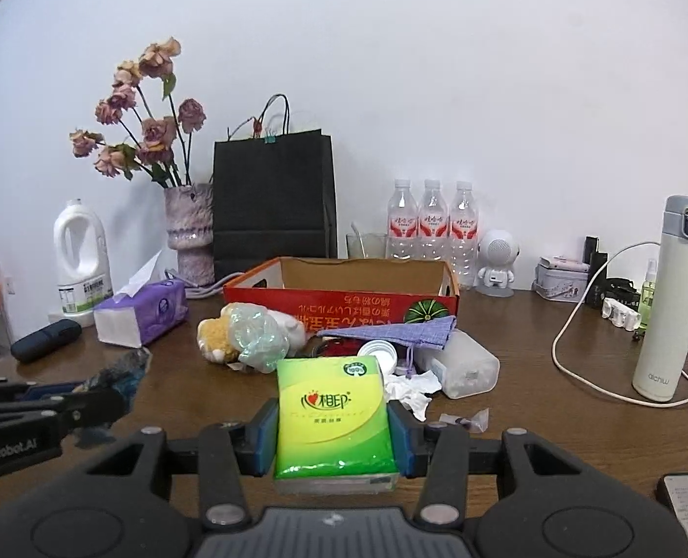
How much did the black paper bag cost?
The photo can't show what the black paper bag cost.

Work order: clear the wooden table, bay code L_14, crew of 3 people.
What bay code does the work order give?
The work order gives bay code L_14.

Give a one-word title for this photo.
Clutter

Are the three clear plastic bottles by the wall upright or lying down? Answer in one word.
Upright

What is the depth value of the spot at (x=69, y=143)?
938 mm

